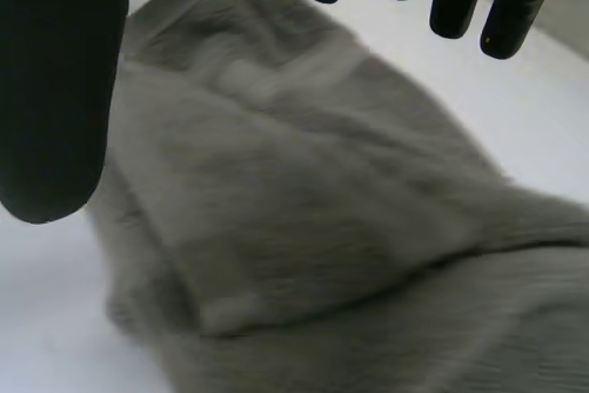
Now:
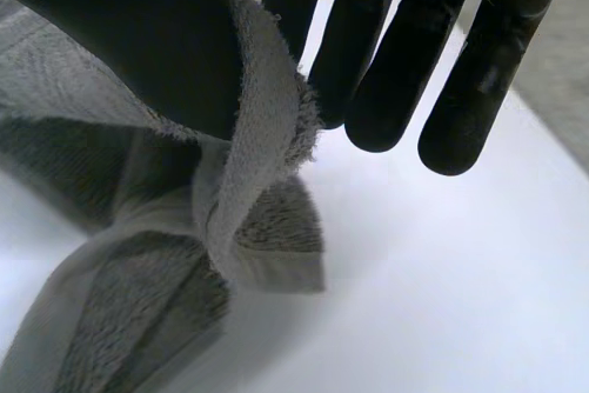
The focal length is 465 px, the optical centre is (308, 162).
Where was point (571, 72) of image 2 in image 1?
out of view
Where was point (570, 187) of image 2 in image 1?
out of view
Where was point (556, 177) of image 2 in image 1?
out of view
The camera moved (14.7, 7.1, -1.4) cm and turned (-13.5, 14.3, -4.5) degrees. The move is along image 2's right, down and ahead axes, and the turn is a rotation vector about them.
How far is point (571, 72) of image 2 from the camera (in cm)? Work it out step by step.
Same point in image 1: out of view, so can't triangulate
Depth by eye: about 57.9 cm
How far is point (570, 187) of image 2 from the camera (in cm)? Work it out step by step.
Same point in image 1: out of view, so can't triangulate
Depth by eye: about 56.5 cm
